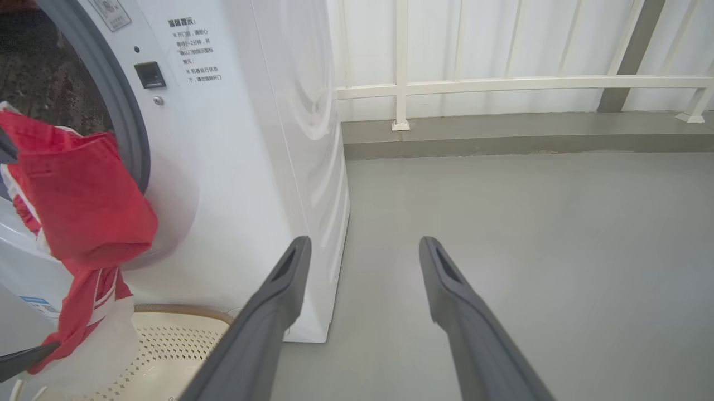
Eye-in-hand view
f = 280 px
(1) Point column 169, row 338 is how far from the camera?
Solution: 48.1cm
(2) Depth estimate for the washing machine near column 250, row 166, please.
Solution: 27.7cm
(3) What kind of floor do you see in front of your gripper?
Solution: It is a smooth, plain grey floor.
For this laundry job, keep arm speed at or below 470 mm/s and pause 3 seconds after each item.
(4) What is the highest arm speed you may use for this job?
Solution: The highest arm speed I may use is 470 mm/s.
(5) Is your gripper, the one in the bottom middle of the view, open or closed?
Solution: It is open.
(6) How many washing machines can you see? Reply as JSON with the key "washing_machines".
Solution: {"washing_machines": 1}
